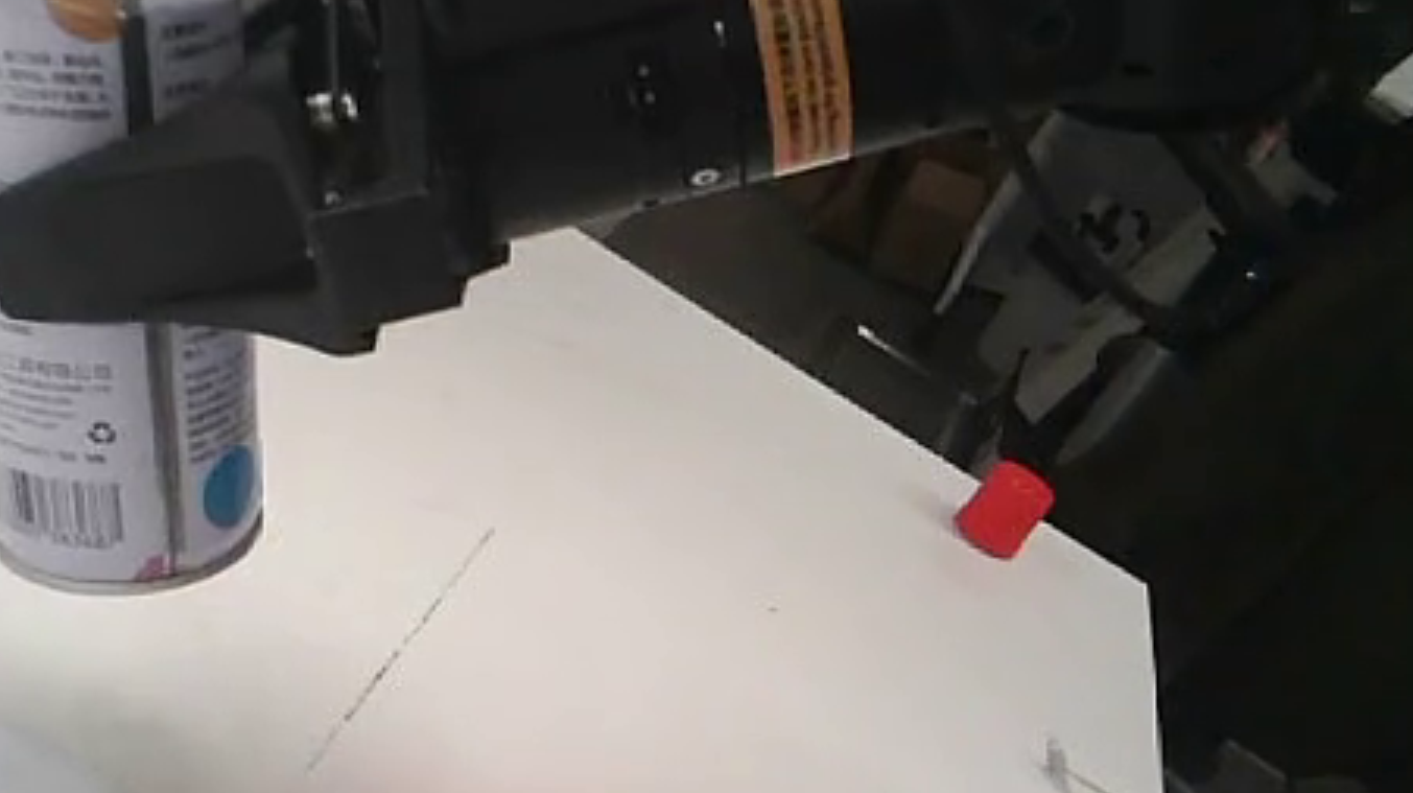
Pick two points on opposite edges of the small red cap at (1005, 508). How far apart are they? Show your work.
True span ~ 4.6 cm
Opposite edges: (977, 550), (1032, 470)
Apparent span = sqrt((1032 - 977)**2 + (550 - 470)**2) = 97 px
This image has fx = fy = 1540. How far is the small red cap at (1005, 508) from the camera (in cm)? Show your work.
Depth = focal length * true span / apparent span = 1540 * 4.6 / 97 = 73.0 cm
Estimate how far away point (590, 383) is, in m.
0.686
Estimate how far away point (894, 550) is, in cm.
70.6
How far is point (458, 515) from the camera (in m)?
0.558
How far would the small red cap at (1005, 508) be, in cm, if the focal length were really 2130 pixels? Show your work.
Depth = focal length * true span / apparent span = 2130 * 4.6 / 97 = 101.0 cm
